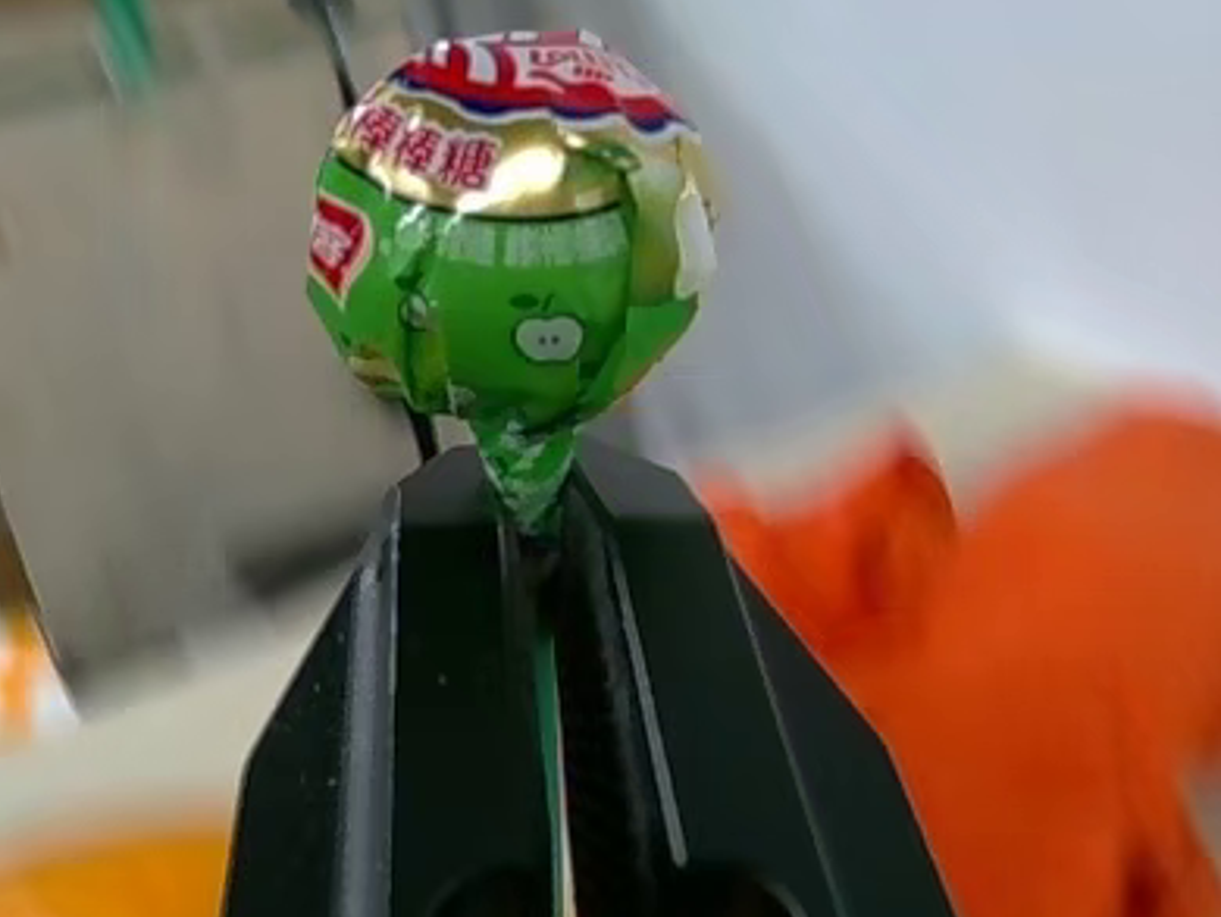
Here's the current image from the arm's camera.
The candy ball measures 0.026 m across.
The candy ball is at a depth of 0.073 m.
